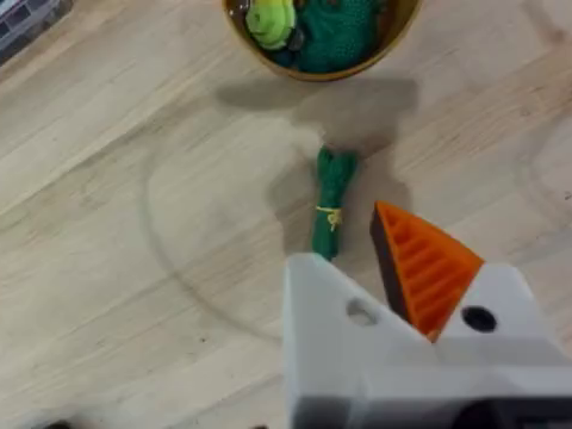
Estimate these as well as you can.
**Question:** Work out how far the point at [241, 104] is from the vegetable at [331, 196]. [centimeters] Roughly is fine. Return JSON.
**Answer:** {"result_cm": 12}

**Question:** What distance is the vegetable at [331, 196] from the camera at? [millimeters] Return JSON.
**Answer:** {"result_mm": 394}

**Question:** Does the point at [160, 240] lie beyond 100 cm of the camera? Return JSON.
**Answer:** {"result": false}

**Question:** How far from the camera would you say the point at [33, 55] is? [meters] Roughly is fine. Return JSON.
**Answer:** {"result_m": 0.42}

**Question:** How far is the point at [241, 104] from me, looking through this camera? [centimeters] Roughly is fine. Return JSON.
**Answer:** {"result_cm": 41}

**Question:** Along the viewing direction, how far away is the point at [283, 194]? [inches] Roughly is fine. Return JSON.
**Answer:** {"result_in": 16}

